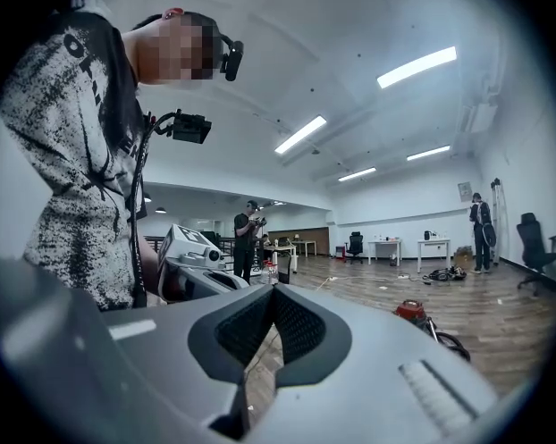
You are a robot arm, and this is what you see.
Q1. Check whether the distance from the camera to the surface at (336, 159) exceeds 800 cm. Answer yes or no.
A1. no

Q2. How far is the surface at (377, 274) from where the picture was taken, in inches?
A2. 106.5 in

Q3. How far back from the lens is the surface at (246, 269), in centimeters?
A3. 253.8 cm

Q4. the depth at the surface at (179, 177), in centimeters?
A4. 240.5 cm

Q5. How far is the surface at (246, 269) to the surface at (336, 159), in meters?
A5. 3.824 m

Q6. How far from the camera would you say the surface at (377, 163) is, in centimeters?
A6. 360.3 cm

